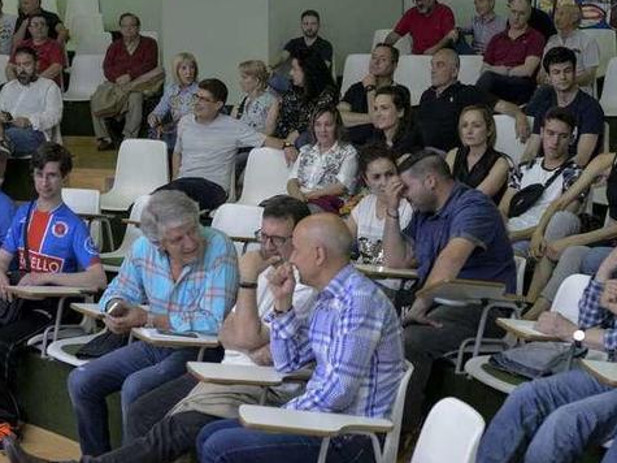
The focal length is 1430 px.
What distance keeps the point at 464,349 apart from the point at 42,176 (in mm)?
2131

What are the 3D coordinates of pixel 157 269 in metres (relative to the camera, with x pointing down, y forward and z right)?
(0.15, 5.71, -0.60)

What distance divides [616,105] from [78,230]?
4.98 m

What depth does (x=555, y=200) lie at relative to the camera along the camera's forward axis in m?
7.01

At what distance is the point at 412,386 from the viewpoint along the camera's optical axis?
5416 mm

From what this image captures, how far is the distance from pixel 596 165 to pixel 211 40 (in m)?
4.80

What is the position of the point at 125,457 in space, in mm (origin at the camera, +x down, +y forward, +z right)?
(747, 4777, -607)

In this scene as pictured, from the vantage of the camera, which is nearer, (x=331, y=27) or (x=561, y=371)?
(x=561, y=371)

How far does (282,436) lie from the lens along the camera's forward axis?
14.4 ft

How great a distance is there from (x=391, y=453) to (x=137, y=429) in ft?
4.00

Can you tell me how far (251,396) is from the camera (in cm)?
490

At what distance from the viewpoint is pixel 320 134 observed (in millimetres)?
7933

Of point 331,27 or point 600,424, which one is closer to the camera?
point 600,424

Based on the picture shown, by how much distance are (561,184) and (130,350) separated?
2.50 m

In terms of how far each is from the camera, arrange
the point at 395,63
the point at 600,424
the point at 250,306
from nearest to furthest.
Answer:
the point at 600,424 → the point at 250,306 → the point at 395,63

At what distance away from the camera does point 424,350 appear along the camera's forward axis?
552cm

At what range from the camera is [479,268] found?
5.73 m

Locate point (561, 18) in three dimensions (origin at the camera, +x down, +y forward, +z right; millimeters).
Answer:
(-1508, 10149, 1799)

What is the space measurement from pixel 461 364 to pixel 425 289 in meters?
0.34

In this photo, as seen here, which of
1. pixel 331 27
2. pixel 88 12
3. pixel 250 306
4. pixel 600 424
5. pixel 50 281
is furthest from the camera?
pixel 88 12

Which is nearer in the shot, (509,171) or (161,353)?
(161,353)

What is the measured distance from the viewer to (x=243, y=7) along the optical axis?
35.8 feet

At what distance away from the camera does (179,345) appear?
208 inches
